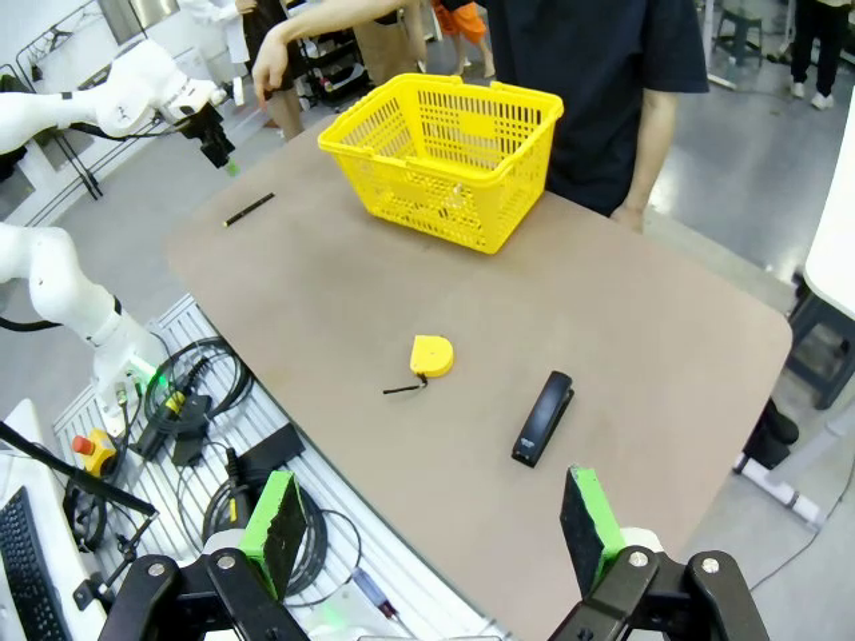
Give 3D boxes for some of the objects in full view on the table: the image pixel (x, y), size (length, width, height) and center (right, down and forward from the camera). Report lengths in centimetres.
black stapler: [557, 393], [11.4, 3.4, 5.3], [14.3, 12.6, 57.5] cm

